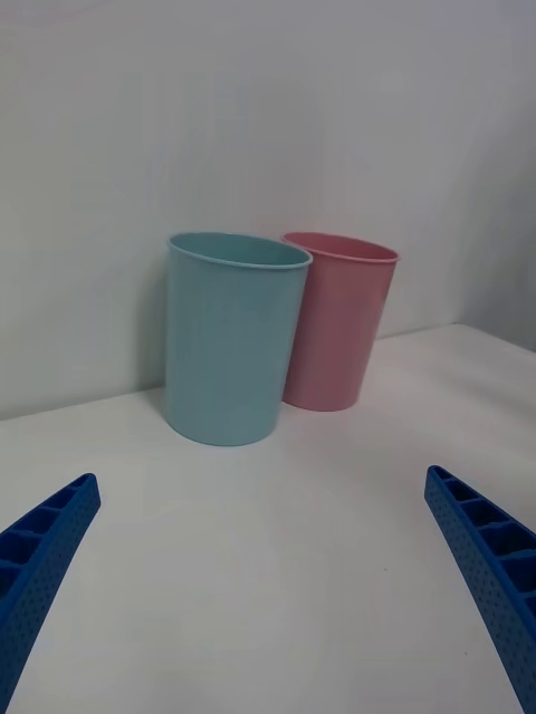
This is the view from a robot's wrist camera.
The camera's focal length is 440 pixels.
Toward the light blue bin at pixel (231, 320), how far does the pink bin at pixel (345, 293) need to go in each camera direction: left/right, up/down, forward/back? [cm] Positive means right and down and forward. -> [-13.3, 4.2, -9.7]
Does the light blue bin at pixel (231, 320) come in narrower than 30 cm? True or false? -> True.
